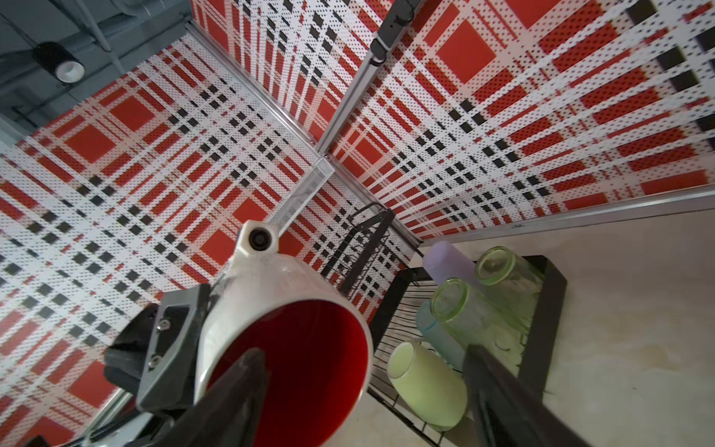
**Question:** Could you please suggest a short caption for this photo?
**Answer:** Cups in a drying rack

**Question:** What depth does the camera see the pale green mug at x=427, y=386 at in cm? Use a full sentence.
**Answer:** The camera is separated from the pale green mug at x=427, y=386 by 36.2 cm.

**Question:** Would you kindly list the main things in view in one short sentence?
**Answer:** There is a mug with a red inside, a black rack holding several cups and glasses, a pale countertop, and patterned panels behind them.

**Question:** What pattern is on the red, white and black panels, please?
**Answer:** Plaid

